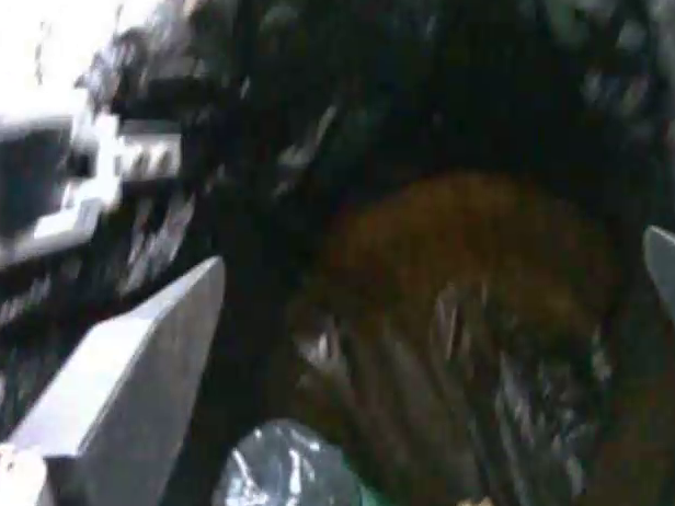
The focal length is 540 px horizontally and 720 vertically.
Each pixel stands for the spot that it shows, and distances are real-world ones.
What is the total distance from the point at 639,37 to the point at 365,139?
0.141 metres

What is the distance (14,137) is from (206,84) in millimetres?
80

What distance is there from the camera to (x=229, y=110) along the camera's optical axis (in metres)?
0.252

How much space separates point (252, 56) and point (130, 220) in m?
0.075

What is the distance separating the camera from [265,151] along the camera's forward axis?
0.272 meters

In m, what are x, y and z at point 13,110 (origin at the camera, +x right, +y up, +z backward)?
(-0.103, 0.035, -0.182)

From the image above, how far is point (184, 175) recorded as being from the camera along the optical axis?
25.4 centimetres

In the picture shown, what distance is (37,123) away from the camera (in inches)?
7.44

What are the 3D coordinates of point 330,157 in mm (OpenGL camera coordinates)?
(-3, 39, -287)

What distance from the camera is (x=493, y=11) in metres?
0.221

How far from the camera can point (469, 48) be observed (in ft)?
0.793

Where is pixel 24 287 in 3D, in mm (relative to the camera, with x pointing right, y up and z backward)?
(-114, -9, -212)

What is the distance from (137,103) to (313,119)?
8.1 centimetres

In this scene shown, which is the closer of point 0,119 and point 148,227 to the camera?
point 0,119

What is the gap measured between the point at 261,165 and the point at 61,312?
0.099 m

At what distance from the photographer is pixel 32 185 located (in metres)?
0.191

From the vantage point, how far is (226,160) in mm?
264

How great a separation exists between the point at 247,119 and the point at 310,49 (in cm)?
3.9

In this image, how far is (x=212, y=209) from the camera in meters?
0.271
